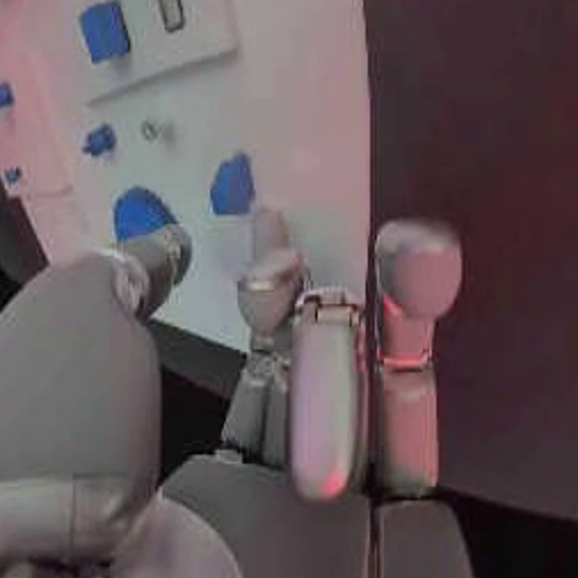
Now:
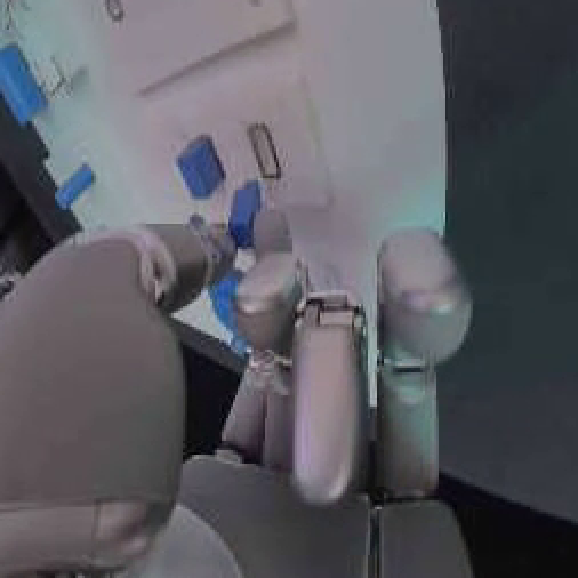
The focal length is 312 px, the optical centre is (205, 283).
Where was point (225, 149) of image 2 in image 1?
[133, 16]
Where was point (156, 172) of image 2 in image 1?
[68, 72]
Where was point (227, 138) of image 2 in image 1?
[136, 0]
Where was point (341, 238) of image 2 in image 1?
[251, 102]
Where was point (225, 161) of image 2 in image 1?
[132, 29]
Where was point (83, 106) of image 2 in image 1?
[11, 15]
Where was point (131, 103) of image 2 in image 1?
out of view
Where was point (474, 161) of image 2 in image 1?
out of view
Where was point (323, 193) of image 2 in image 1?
[227, 32]
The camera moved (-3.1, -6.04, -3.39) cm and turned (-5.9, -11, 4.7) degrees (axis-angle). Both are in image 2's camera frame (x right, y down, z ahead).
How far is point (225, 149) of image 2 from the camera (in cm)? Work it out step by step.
Match in image 1: (133, 16)
Lens distortion: too large to triangulate
Estimated depth ≈ 15.2 cm
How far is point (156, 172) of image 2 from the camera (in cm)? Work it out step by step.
Match in image 1: (68, 72)
Lens distortion: too large to triangulate
Estimated depth ≈ 21.2 cm
